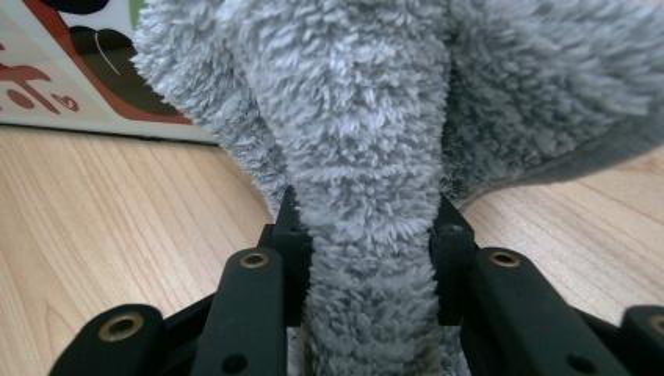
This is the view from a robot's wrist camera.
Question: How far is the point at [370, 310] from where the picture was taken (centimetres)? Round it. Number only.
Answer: 7

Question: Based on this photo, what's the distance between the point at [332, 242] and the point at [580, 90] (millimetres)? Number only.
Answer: 55

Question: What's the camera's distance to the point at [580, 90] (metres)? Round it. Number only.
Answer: 0.06

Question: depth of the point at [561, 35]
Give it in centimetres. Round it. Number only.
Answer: 6

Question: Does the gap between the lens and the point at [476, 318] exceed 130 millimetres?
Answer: no

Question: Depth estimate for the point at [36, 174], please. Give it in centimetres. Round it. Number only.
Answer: 19

